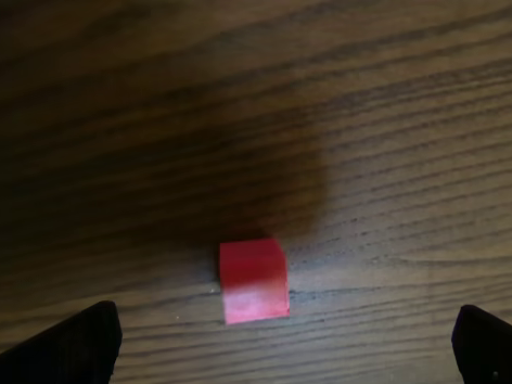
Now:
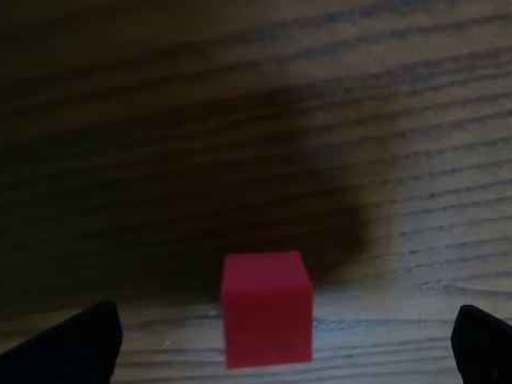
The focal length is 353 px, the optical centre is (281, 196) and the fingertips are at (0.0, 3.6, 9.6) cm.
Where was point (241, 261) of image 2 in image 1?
[232, 247]
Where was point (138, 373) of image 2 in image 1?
[153, 345]
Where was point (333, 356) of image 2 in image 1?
[309, 321]
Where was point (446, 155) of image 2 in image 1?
[381, 158]
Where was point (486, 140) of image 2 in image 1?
[409, 146]
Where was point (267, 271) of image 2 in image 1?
[252, 250]
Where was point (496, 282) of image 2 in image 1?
[430, 254]
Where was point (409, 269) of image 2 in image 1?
[361, 247]
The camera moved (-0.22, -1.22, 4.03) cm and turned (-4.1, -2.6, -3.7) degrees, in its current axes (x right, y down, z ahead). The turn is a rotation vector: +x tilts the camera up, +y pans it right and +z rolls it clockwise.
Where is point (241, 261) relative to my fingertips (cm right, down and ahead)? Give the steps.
In image 1: (232, 247)
Lens distortion: small
With the camera's turn undone = (232, 247) rotated by (4.1, 2.6, 3.7) degrees = (246, 219)
Shift in y = 219 - 261 = -42 px
Pixels from centre = 219 - 196 = 23 px
Depth = (focal length * move down - pixels from centre * move ahead) / shift = (353 * (-1.22) - 23 * 4.03) / (-42) = (-430.66 - 92.69) / (-42) = -523.35 / (-42) = 12.5 cm
Right of the camera = (x - centre x) * depth / focal length = (241 - 281) * 12.5 / 353 = -1.4 cm
Down from the camera = (y - centre y) * depth / focal length = (261 - 196) * 12.5 / 353 = 2.3 cm
Offset = (right, down, depth) - fingertips = (-1.4, 2.3, 12.5) - (0.0, 3.6, 9.6) = (-1.4, -1.3, 2.9) cm
Would closing now pinch that exact spot? no
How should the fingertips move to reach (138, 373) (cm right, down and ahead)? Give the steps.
In image 1: (153, 345)
Lens distortion: small
With the camera's turn undone = (153, 345) rotated by (4.1, 2.6, 3.7) degrees = (166, 306)
Shift in y = 306 - 373 = -67 px
Pixels from centre = 306 - 196 = 110 px
Depth = (focal length * move down - pixels from centre * move ahead) / shift = (353 * (-1.22) - 110 * 4.03) / (-67) = (-430.66 - 443.3) / (-67) = -873.96 / (-67) = 13.0 cm
Right of the camera = (x - centre x) * depth / focal length = (138 - 281) * 13.0 / 353 = -5.3 cm
Down from the camera = (y - centre y) * depth / focal length = (373 - 196) * 13.0 / 353 = 6.5 cm
Offset = (right, down, depth) - fingertips = (-5.3, 6.5, 13.0) - (0.0, 3.6, 9.6) = (-5.3, 2.9, 3.4) cm
Would closing now pinch that exact spot? no
